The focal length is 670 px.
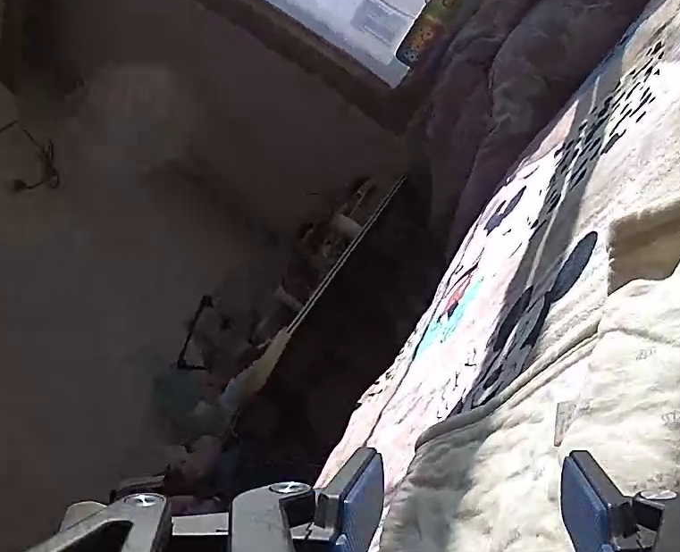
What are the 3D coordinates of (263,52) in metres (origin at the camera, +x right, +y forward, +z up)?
(-0.269, 2.087, 0.722)

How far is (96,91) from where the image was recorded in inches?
100.02

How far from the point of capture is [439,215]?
1.832 metres

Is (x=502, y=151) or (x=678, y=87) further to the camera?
(x=502, y=151)

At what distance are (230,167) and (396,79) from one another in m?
0.777

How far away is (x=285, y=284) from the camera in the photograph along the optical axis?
2.188 m

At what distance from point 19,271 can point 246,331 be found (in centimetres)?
83.3

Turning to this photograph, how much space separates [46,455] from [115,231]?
0.857 meters

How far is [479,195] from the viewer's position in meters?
1.495

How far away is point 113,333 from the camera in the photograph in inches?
82.03

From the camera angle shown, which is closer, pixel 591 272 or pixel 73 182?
pixel 591 272

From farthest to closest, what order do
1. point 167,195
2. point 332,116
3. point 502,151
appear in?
point 167,195 > point 332,116 > point 502,151

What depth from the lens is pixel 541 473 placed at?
0.245 metres

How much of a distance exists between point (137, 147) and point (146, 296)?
0.700 meters

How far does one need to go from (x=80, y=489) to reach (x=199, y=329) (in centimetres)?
62.2

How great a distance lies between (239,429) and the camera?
162.1 centimetres

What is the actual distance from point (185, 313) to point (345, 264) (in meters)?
0.676

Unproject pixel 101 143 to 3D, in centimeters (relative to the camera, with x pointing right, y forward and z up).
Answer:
(-97.1, 253.1, 52.8)

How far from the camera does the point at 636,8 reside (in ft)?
3.619

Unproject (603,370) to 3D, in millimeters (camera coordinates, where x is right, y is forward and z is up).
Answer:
(94, 224, -34)

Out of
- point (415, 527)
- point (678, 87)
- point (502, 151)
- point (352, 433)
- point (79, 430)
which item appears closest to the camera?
point (415, 527)

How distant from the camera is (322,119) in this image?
2.136 meters

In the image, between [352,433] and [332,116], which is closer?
[352,433]
